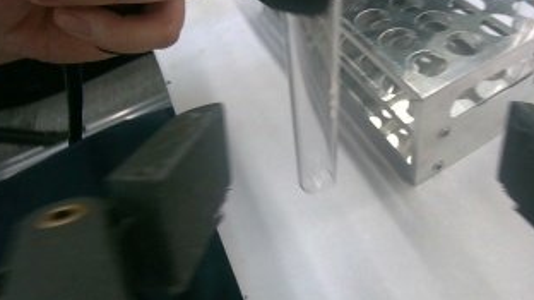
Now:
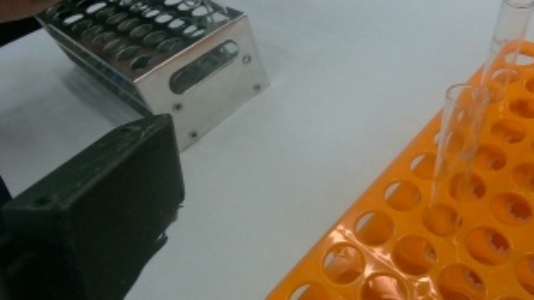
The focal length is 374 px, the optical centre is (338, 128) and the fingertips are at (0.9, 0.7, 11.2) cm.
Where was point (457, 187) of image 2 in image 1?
out of view
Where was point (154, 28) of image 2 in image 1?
[425, 3]
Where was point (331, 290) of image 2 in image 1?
out of view
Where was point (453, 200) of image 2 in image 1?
out of view
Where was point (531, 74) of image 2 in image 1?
out of view
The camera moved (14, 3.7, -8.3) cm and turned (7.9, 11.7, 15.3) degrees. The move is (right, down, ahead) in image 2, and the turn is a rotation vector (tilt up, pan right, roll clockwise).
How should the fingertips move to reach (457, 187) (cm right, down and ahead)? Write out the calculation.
Same point in image 1: out of view, so can't triangulate
Depth by eye ≈ 16.4 cm
Right of the camera = (x - centre x) · depth / focal length = (457 - 338) · 16.4 / 374 = 5.2 cm
Down from the camera = (y - centre y) · depth / focal length = (187 - 128) · 16.4 / 374 = 2.6 cm
From the fingertips = (right, down, depth) - fingertips = (5.2, 2.6, 16.4) - (0.9, 0.7, 11.2) = (4.3, 1.9, 5.2) cm
Would the fingertips close on that exact spot? no
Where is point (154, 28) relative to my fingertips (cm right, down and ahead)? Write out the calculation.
Same point in image 1: (425, 3)
Lens distortion: small
With the camera's turn undone = (425, 3) rotated by (-7.9, -11.7, -15.3) degrees = (319, 52)
Disparity in x = 319 - 154 = 165 px
Pixels from centre = 319 - 338 = -19 px
Depth = (focal length · move right - pixels from centre · move ahead) / disparity = (374 · 14 - (-19) · (-8.3)) / 165 = (5236 - 157.7) / 165 = 5078.3 / 165 = 30.8 cm
Right of the camera ≈ -15.3 cm
Down from the camera ≈ -8.3 cm
From the fingertips = (right, down, depth) - fingertips = (-15.3, -8.3, 30.8) - (0.9, 0.7, 11.2) = (-16.2, -9.0, 19.6) cm
Would the fingertips close on that exact spot? no
